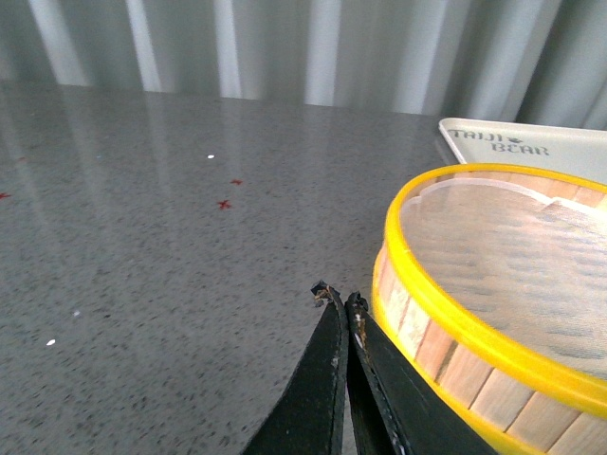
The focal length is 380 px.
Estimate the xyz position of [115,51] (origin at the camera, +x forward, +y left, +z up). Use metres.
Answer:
(0.635, 0.317, 0.308)

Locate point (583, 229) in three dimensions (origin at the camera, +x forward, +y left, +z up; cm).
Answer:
(30.0, -22.5, 0.3)

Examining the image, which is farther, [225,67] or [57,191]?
[225,67]

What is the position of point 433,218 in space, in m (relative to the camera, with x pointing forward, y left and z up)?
(0.297, -0.103, 0.012)

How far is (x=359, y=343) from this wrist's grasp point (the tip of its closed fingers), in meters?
0.022

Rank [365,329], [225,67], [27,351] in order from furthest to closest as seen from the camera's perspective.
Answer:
[225,67]
[27,351]
[365,329]

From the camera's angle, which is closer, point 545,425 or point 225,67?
point 545,425

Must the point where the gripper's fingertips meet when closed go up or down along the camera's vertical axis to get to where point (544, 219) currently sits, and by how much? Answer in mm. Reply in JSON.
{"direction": "up", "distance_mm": 33}

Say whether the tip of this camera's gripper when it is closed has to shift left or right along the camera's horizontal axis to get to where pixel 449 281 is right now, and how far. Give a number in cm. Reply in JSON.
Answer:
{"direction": "right", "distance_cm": 8.7}

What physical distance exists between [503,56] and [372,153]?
27.5 cm

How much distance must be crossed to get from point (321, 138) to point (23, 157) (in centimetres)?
36.5

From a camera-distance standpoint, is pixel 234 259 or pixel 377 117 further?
pixel 377 117

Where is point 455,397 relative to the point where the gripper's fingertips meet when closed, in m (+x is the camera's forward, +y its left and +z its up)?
(0.092, -0.070, -0.063)

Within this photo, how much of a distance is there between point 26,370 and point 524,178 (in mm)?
376

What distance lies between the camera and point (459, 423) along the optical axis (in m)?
0.061

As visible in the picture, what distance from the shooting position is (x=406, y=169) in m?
0.456

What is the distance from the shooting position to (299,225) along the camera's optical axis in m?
0.345

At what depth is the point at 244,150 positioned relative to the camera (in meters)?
0.484

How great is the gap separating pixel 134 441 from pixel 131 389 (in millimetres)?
30

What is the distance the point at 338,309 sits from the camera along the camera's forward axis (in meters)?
0.092

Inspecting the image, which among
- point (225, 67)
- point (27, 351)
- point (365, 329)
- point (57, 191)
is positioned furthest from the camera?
point (225, 67)

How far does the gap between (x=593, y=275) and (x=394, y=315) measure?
0.154m

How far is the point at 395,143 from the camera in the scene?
21.02 inches

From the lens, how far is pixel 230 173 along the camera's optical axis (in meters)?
0.424

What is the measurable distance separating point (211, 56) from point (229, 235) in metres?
0.423

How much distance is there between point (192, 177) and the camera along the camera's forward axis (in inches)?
16.19

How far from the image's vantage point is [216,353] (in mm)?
227
